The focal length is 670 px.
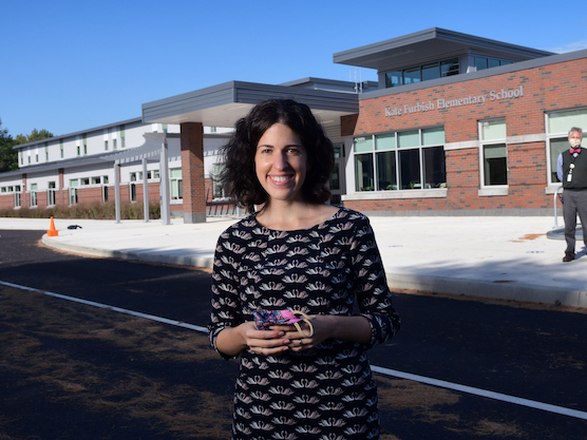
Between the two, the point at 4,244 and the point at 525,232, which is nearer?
the point at 525,232

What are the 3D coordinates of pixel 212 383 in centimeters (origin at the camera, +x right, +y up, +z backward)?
(-66, -135, -560)

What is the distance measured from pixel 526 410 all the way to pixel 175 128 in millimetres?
59836

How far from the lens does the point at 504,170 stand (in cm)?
2272

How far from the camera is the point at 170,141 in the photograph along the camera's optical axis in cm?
3241

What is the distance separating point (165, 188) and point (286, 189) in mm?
28380

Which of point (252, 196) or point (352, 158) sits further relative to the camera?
point (352, 158)

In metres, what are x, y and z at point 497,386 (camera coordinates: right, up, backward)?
(1.58, -1.29, -5.16)

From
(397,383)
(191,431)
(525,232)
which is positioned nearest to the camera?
(191,431)

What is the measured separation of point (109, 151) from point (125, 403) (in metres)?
59.7

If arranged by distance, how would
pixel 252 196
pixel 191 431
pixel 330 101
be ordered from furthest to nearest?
pixel 330 101 → pixel 191 431 → pixel 252 196

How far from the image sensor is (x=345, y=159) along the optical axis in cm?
2976

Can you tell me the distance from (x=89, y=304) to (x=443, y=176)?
57.1ft

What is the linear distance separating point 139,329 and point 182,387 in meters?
2.53

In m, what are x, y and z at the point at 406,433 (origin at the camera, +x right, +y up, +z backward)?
(0.73, -1.36, -4.29)

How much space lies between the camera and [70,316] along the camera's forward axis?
899cm

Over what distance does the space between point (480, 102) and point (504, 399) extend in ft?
64.3

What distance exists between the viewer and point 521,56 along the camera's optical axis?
104 feet

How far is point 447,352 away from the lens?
20.5ft

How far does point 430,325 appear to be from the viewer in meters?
7.44

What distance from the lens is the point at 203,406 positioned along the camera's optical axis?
5001mm

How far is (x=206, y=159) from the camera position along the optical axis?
144 ft

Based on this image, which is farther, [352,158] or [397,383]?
[352,158]
